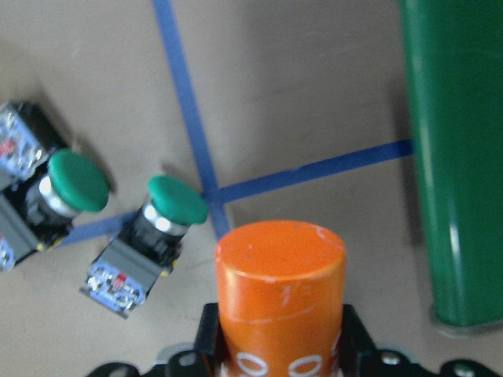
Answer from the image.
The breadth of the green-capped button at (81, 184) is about 3.6 cm.
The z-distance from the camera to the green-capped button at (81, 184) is 19.1 cm.
